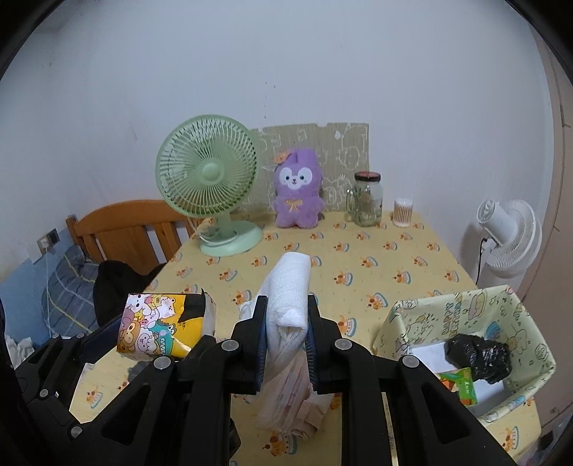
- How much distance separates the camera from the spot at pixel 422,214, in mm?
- Maybe 655 millimeters.
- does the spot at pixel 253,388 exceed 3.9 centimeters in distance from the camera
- yes
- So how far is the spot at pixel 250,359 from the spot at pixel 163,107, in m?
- They're about 0.805 meters apart.
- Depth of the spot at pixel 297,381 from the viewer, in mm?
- Its depth is about 215 millimeters.
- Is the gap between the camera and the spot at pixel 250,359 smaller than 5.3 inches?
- yes
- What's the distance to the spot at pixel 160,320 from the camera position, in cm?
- It's 12.7 centimeters away.
